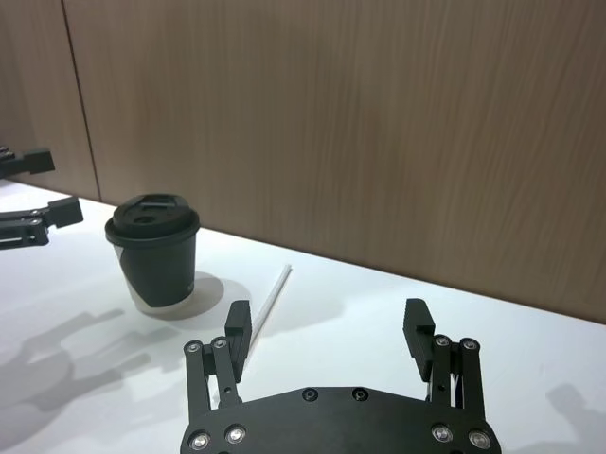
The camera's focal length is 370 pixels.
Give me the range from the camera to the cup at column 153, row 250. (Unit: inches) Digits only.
13.6
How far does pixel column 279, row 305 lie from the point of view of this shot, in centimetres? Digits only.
41.8
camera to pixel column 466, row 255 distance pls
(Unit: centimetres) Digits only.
44.5
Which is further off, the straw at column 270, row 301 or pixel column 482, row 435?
straw at column 270, row 301
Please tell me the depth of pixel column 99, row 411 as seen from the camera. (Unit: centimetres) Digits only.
28.5
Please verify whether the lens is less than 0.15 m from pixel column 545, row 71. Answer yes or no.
no
